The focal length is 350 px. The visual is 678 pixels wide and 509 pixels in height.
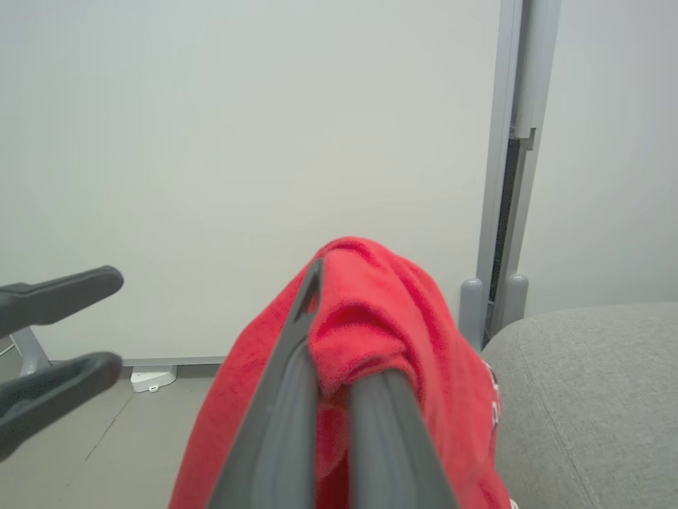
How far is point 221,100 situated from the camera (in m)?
0.510

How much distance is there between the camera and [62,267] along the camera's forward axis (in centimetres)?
65.1

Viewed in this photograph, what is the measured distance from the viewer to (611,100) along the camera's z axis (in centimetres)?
49.6

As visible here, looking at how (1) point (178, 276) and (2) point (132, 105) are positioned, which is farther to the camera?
(1) point (178, 276)

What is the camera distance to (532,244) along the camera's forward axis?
61.3 centimetres

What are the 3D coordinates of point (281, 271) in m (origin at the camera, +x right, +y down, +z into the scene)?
(-0.108, 0.032, 0.642)

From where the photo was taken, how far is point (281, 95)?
50.5 centimetres

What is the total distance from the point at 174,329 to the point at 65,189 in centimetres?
32.4

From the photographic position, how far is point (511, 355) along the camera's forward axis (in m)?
0.358

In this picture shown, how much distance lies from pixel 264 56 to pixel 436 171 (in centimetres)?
30.7

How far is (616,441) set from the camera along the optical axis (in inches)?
9.38

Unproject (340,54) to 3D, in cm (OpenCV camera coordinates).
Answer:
(0.1, -28.0, 47.9)

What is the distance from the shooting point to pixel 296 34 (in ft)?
1.537

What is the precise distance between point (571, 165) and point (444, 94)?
0.239m

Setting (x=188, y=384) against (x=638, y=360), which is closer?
(x=638, y=360)

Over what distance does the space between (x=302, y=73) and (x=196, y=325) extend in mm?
517

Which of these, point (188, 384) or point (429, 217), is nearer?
point (429, 217)
